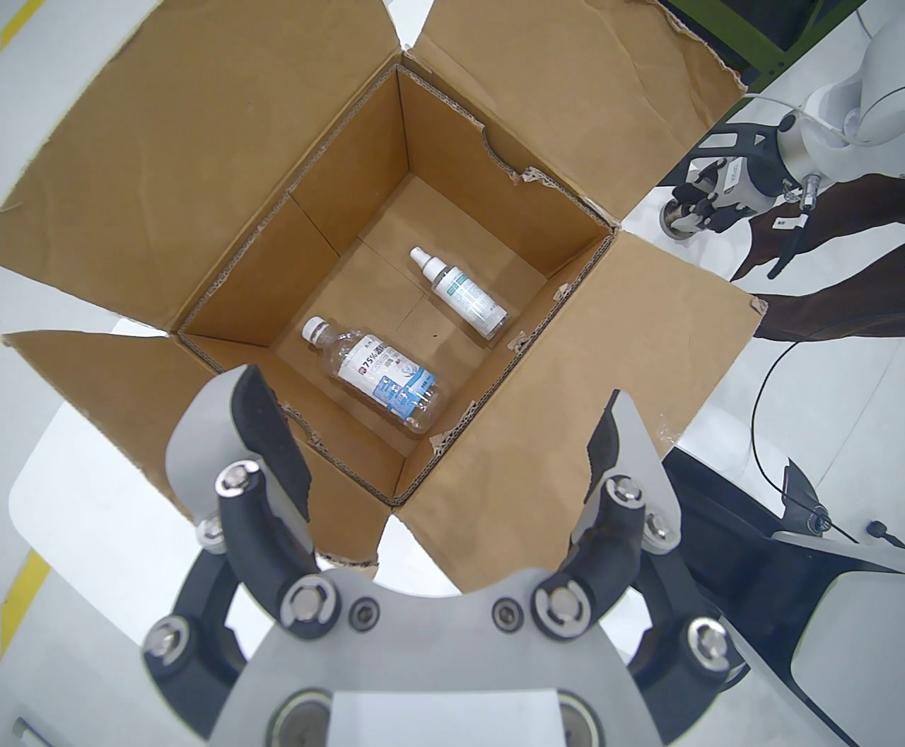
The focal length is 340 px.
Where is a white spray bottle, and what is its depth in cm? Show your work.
Position in the image: (462, 293)
Opposite edges: (411, 249), (500, 329)
Size in pixels = √((500 − 411)² + (329 − 249)²) = 120 px
True size ≈ 14.2 cm
Distance = focal length × true size / size in pixels = 340 × 14.2 / 120 = 40.2 cm
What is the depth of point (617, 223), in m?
0.273
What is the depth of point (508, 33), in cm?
23.6
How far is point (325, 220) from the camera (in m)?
0.340
